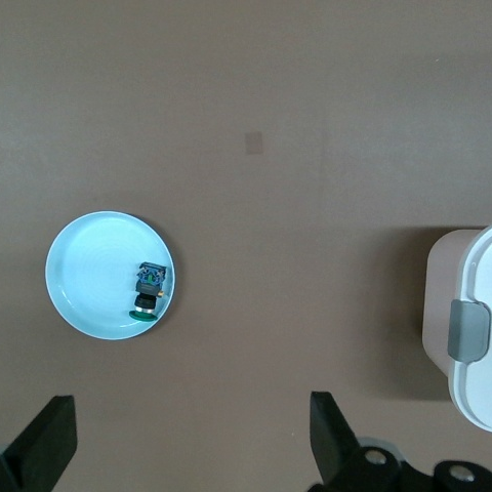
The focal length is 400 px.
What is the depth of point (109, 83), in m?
0.54
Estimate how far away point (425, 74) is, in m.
0.52
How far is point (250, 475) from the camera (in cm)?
60.8
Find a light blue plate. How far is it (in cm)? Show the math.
Location: (97, 253)
Edges: (109, 211), (109, 338)
Apparent size = 338 - 211 = 127 px
Physical size ~ 18.2 cm
Distance = focal length * physical size / apparent size = 400 * 18.2 / 127 = 57.3 cm
